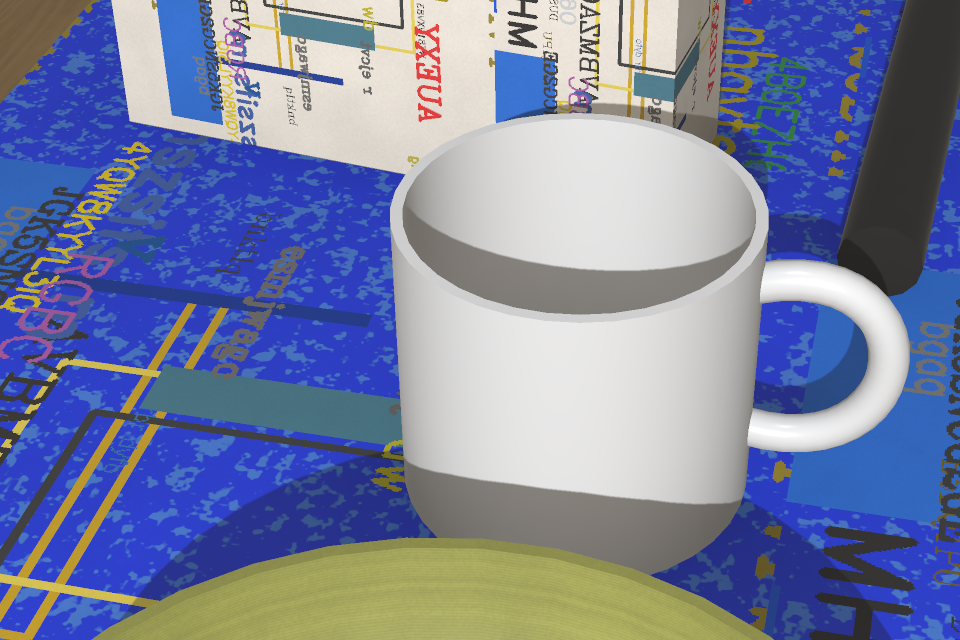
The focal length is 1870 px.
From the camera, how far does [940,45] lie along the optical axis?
24.58 inches

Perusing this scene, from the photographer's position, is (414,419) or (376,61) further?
(376,61)

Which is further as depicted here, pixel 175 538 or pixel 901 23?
pixel 901 23

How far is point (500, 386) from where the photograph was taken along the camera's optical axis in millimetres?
428

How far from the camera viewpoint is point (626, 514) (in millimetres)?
448

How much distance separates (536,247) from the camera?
504mm

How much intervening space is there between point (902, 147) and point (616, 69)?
3.63 inches

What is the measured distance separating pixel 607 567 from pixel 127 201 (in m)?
0.278

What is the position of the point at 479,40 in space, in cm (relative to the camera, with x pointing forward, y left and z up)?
(57.1, 0.0, 8.5)

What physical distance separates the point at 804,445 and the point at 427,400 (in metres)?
0.097

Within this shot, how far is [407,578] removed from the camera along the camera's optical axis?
1.274ft

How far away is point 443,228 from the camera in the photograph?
1.581ft

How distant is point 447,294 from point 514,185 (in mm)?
76

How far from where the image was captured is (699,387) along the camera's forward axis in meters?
0.434

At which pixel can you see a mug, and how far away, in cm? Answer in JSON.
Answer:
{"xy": [609, 389], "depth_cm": 42.3}

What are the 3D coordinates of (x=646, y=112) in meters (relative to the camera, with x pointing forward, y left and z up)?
(0.564, -0.050, 0.063)

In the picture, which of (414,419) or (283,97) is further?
(283,97)

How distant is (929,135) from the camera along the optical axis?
58.1 centimetres
